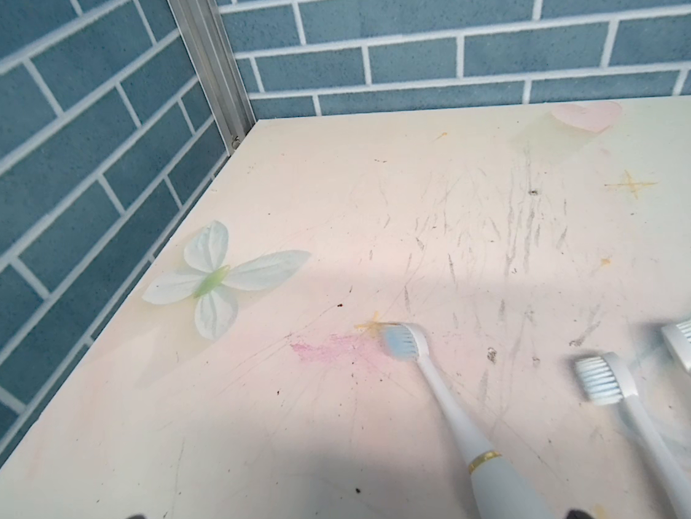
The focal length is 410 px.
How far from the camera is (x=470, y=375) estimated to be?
0.204m

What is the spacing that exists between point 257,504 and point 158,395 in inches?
3.61

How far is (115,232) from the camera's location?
36.5 centimetres

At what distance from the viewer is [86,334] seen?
0.338 metres

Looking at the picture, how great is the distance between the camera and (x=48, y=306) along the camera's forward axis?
308 mm

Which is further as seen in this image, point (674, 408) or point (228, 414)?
point (228, 414)

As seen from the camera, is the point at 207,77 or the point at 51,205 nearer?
the point at 51,205

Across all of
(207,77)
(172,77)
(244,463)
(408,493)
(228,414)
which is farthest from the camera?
(207,77)

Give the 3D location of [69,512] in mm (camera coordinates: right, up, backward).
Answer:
(-134, -115, -197)

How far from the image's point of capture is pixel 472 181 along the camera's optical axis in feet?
1.036

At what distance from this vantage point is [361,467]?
0.184 m

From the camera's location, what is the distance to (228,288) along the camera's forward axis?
0.286 metres

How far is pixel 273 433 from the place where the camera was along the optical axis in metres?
0.204

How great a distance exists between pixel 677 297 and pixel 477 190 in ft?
0.452

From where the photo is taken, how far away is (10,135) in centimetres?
28.6

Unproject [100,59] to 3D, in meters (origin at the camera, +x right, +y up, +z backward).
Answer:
(-0.197, 0.150, -0.347)

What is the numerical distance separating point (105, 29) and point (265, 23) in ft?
0.457

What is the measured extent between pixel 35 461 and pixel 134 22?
332mm

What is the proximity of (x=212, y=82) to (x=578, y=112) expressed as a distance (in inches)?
14.01

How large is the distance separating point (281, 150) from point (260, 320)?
19.6cm

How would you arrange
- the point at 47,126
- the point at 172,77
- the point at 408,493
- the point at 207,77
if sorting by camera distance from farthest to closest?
the point at 207,77 → the point at 172,77 → the point at 47,126 → the point at 408,493

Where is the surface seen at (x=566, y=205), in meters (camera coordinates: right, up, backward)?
(0.149, 0.033, -0.276)

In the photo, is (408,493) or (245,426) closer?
(408,493)
